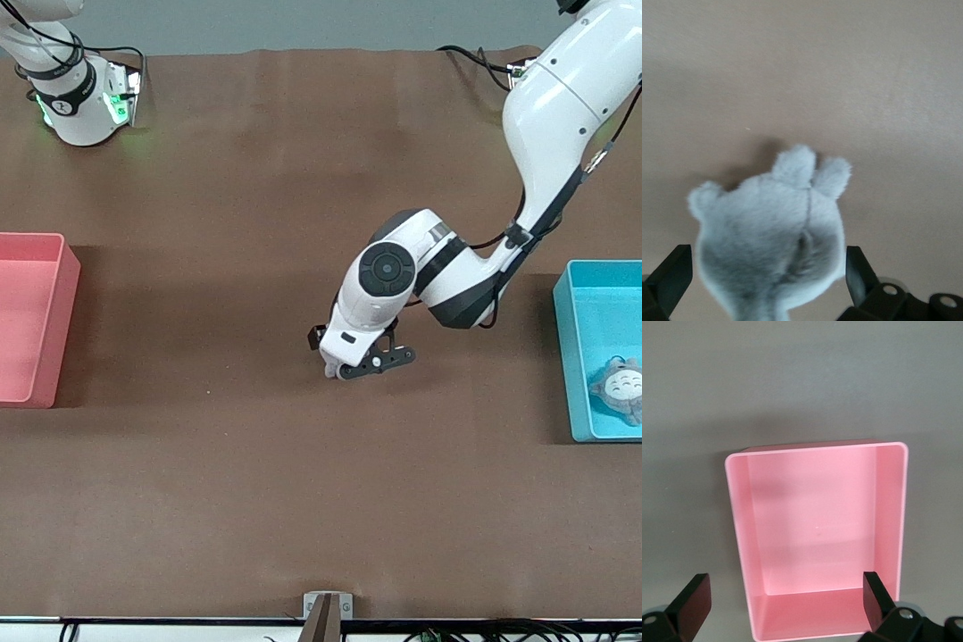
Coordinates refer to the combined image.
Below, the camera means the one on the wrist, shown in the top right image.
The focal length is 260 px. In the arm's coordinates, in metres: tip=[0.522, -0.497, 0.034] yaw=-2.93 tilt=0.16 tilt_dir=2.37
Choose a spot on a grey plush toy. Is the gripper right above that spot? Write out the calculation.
Grey plush toy: at (770, 234)
Going straight down, the gripper lands at: (768, 261)
Gap right in the image ≈ 0.001 m
Gap up in the image ≈ 0.028 m
Image right, in the arm's axes = (cos(yaw), sin(yaw)) = (cos(-2.93), sin(-2.93)) = (-0.978, -0.210)
Image up, in the arm's axes = (-sin(yaw), cos(yaw)) = (0.210, -0.978)
Move = gap right × image right + gap up × image up = 0.001 × (-0.978, -0.210) + 0.028 × (0.210, -0.978) = (0.005, -0.028) m
New position = tip + move = (0.522, -0.497) + (0.005, -0.028) = (0.527, -0.525) m
Distance to move = √(0.005² + (-0.028)²) = 0.028 m
Lined up (within 0.02 m)? 0.028 ≥ 0.02, so no
